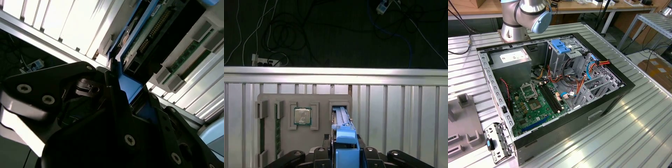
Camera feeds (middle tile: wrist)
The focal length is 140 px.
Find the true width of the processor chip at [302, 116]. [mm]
About 35 millimeters.
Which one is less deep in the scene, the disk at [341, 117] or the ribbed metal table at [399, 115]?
The disk, I think.
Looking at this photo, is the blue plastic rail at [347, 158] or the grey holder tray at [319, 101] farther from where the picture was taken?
The grey holder tray is more distant.
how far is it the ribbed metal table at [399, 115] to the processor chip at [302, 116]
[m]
approx 0.214 meters
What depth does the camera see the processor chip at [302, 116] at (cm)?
I'd say 29.1 centimeters.
